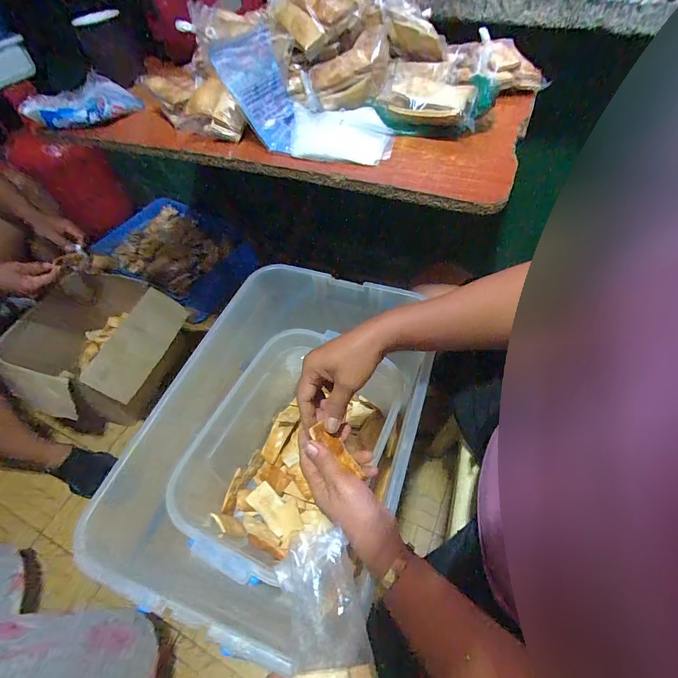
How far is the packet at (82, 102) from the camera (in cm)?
56.0
